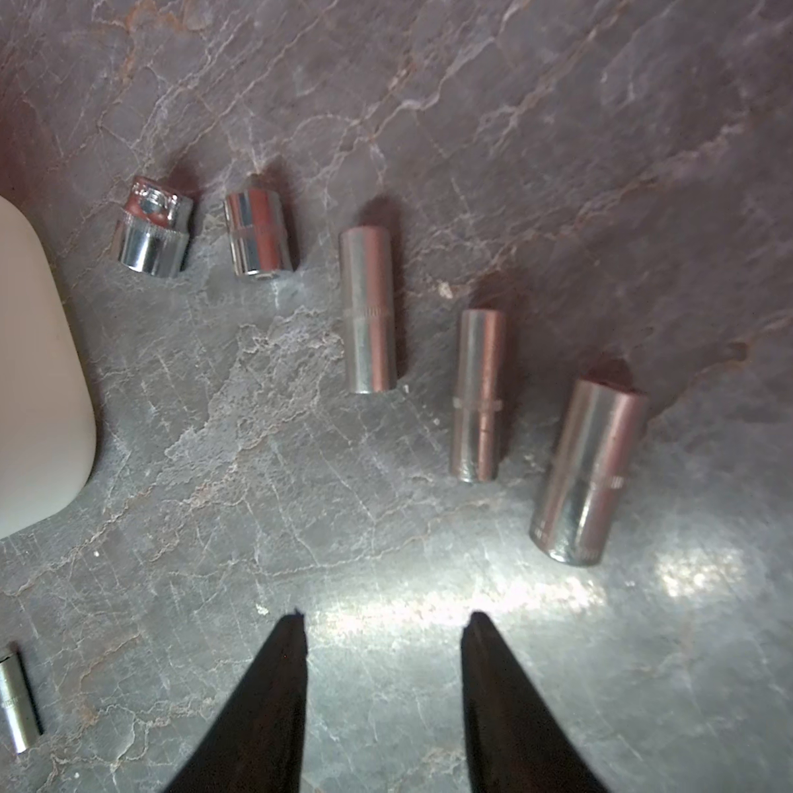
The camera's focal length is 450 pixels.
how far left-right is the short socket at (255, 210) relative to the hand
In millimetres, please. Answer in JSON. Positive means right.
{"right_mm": -42}
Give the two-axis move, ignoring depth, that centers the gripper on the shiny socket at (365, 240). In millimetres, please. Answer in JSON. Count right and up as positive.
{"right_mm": -5, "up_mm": 65}
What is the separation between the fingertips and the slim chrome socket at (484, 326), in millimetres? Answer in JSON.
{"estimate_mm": 81}
